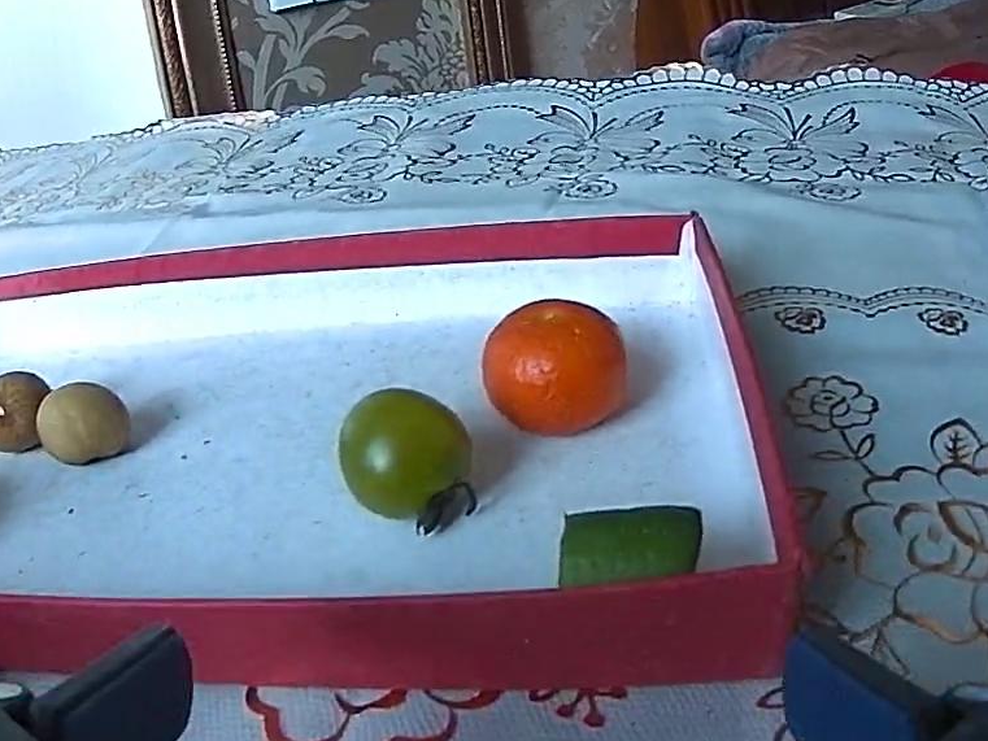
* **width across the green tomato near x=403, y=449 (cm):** 3
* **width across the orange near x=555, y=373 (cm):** 4
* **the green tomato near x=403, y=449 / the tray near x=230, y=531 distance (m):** 0.06
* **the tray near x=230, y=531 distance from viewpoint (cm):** 26
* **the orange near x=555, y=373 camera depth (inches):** 11
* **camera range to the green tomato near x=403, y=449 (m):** 0.24
